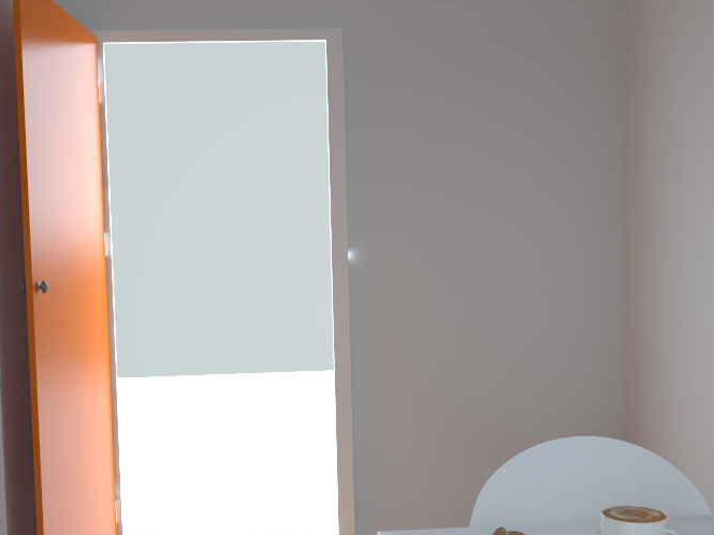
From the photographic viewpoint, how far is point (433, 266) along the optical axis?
12.4ft

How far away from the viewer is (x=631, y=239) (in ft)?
12.4

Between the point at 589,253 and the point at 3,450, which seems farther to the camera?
the point at 589,253

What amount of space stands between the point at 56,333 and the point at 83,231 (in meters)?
0.49

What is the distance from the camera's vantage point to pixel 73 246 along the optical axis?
10.4 ft

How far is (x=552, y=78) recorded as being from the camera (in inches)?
150

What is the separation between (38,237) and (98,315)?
0.72 m

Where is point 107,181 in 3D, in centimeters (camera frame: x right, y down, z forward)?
(-95, -33, 361)

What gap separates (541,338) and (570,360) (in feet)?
0.50

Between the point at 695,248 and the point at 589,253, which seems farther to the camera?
the point at 589,253

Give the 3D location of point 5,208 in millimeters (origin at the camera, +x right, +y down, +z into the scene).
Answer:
(-1071, -180, 2874)

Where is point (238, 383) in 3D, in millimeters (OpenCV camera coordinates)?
(-1962, 1927, 15691)

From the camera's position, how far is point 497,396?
3.83 m

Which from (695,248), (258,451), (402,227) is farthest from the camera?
(258,451)

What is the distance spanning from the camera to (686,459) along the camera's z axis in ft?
11.0

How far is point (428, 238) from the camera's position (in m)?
3.78

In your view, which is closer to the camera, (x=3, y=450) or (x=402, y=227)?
(x=3, y=450)

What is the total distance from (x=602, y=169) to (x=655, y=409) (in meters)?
0.97

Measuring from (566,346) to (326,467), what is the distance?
244 inches

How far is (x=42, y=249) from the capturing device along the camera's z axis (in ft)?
9.26

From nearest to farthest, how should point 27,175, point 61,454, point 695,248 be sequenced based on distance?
point 27,175 → point 61,454 → point 695,248

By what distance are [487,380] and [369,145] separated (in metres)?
1.05
